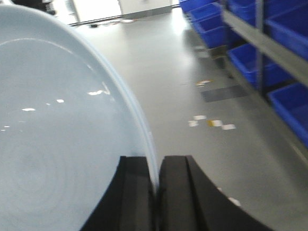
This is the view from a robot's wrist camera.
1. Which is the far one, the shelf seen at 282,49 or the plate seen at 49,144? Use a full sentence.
Of the shelf seen at 282,49 and the plate seen at 49,144, the one farther from the camera is the shelf.
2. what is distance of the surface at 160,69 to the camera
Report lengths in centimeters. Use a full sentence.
The camera is separated from the surface at 160,69 by 244.5 centimeters.
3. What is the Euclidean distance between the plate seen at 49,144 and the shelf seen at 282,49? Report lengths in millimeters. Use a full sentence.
Going straight from the plate seen at 49,144 to the shelf seen at 282,49 covers 1216 millimeters.
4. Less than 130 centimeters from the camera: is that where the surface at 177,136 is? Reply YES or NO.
NO
